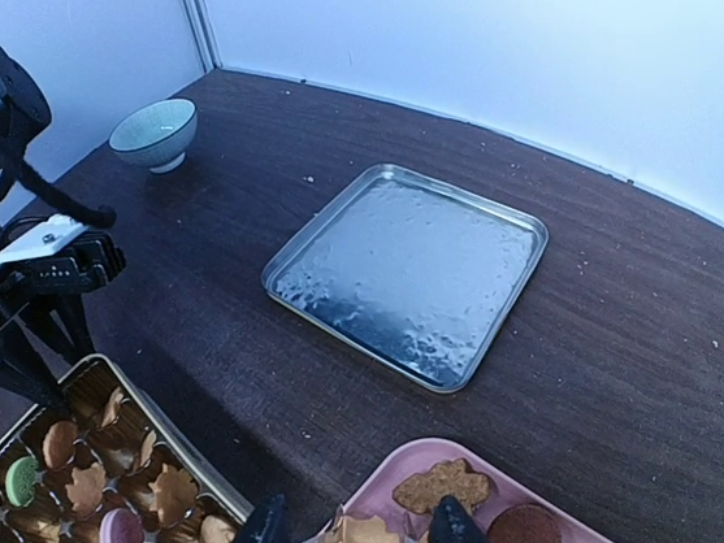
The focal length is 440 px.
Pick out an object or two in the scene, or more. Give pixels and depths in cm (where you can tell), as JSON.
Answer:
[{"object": "dark table", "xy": [658, 322], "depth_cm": 30.2}, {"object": "pale bowl", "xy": [155, 133]}, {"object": "metal tray", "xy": [411, 273], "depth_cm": 35.3}]

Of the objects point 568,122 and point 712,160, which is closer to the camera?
point 712,160

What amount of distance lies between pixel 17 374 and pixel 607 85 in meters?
0.56

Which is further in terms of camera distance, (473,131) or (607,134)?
(473,131)

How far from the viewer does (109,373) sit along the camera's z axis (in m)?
0.26

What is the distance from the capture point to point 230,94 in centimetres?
60.7

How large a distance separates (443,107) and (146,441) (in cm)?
48.2

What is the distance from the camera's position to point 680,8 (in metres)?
0.28

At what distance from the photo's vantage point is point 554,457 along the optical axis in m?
0.25

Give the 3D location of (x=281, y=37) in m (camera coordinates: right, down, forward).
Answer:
(-0.119, -0.353, 0.592)

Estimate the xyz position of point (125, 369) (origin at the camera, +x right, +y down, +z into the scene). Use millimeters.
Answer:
(-192, 79, 317)

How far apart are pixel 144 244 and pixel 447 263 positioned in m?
0.29

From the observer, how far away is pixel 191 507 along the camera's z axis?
210 mm

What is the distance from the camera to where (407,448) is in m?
0.25

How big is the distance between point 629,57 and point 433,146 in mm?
235

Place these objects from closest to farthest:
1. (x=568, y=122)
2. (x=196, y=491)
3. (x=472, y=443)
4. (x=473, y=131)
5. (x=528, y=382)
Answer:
(x=196, y=491) → (x=472, y=443) → (x=528, y=382) → (x=568, y=122) → (x=473, y=131)

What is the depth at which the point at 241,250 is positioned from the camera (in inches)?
15.38

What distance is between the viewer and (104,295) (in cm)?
36.9
